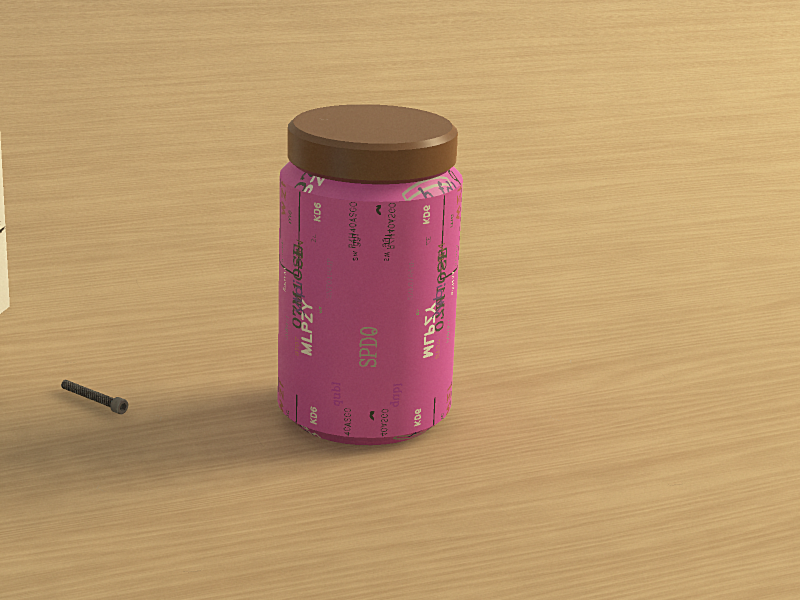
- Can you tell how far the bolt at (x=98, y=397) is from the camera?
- approximately 619 millimeters
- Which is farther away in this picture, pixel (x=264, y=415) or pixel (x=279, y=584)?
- pixel (x=264, y=415)
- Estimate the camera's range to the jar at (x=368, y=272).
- approximately 566 millimeters
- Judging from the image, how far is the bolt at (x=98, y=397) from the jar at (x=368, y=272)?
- approximately 129 millimeters
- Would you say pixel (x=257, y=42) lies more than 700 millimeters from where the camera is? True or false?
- true
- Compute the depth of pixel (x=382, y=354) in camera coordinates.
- approximately 578 millimeters
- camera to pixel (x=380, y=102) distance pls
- approximately 1125 millimeters
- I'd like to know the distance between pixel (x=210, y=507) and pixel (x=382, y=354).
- approximately 85 millimeters
